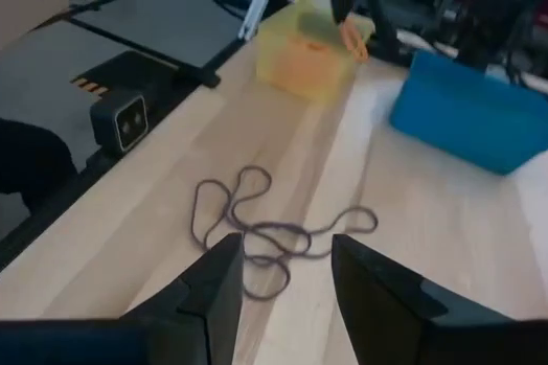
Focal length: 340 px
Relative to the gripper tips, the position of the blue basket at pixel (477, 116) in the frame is higher.
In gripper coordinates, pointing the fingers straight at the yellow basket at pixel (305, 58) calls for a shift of 5.2 centimeters to the right and 6.2 centimeters up.
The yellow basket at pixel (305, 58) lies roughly 37.0 centimeters from the fingertips.
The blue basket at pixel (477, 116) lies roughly 39.7 centimeters from the fingertips.
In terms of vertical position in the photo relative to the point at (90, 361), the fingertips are further up.
